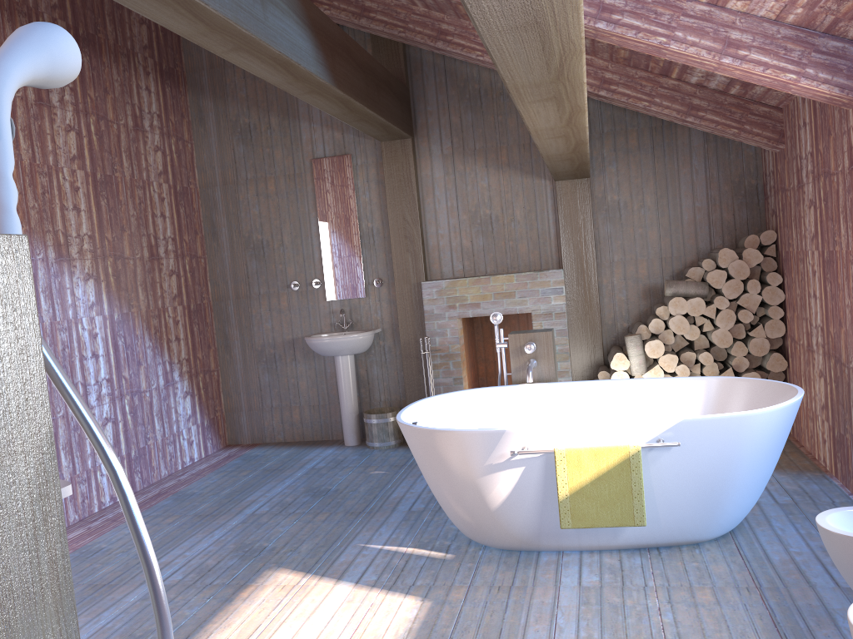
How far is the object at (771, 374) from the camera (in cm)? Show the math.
Opposite edges: (757, 370), (785, 377)
Physical span: about 21.2 cm
Span in pixels = sqrt((785 - 757)^2 + (377 - 370)^2) = 29 px
Focal length: about 740 px
Distance from the camera = focal length * physical span / span in pixels = 740 * 21.2 / 29 = 541.0 cm
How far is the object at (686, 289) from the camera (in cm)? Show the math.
Opposite edges: (664, 287), (709, 290)
Physical span: about 32.8 cm
Span in pixels = sqrt((709 - 664)^2 + (290 - 287)^2) = 45 px
Distance from the camera = focal length * physical span / span in pixels = 740 * 32.8 / 45 = 539.4 cm
